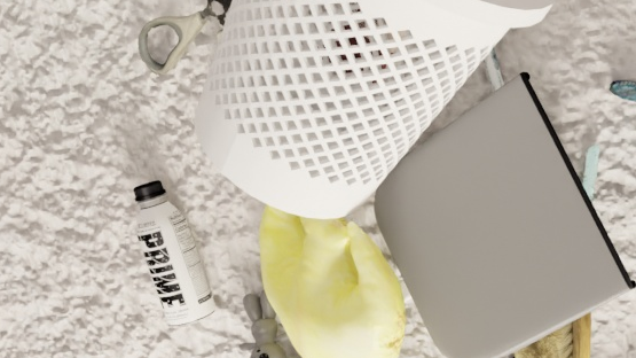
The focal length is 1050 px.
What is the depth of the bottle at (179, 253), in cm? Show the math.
Edges: (147, 182), (194, 321)
Physical span ≈ 11.9 cm
Apparent span = √((194 − 147)² + (321 − 182)²) = 147 px
Depth = focal length × physical span / apparent span = 1050 × 11.9 / 147 = 85.0 cm
